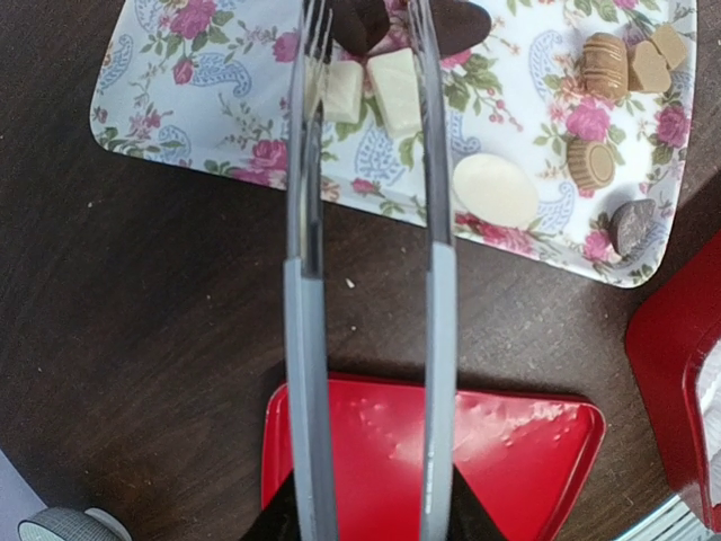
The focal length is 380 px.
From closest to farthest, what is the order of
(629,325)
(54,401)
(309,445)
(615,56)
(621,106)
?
1. (309,445)
2. (615,56)
3. (621,106)
4. (629,325)
5. (54,401)

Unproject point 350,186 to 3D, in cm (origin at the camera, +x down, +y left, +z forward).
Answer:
(-4.0, 0.8, 15.8)

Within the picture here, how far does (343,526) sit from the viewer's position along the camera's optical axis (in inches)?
8.02

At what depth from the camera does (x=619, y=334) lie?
0.176 meters

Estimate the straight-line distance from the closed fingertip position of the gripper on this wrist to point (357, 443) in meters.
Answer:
0.103

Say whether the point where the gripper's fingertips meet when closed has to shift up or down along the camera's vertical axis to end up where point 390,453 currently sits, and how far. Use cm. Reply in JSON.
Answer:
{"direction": "down", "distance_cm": 4.0}

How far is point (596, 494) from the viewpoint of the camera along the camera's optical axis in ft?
0.653

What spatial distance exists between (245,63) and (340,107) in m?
0.057

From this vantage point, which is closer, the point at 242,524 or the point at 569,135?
the point at 569,135

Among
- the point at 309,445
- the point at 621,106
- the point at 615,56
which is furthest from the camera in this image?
the point at 621,106

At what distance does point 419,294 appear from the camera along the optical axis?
0.175 meters

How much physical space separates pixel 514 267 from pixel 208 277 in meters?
0.147

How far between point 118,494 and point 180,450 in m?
0.092

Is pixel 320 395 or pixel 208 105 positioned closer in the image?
pixel 320 395

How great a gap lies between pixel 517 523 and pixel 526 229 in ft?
0.617

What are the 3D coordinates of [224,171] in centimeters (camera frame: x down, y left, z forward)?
(-4.6, 6.2, 14.8)

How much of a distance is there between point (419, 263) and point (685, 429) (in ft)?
0.548

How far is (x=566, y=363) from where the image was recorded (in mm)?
180

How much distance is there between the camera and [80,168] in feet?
0.542

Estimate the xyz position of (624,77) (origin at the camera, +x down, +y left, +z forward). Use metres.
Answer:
(-0.093, -0.116, 0.130)

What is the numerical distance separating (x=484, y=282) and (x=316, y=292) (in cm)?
12.3

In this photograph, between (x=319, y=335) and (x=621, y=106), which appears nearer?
(x=319, y=335)

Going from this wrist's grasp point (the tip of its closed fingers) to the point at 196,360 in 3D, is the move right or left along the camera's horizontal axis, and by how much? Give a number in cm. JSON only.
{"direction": "left", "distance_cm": 9.3}

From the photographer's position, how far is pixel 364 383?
0.171 m

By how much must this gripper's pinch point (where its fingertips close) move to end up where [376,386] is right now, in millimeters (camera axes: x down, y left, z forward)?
(-5, -2, 78)

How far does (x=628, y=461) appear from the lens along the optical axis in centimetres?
19.4

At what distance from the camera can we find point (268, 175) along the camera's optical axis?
0.494 feet
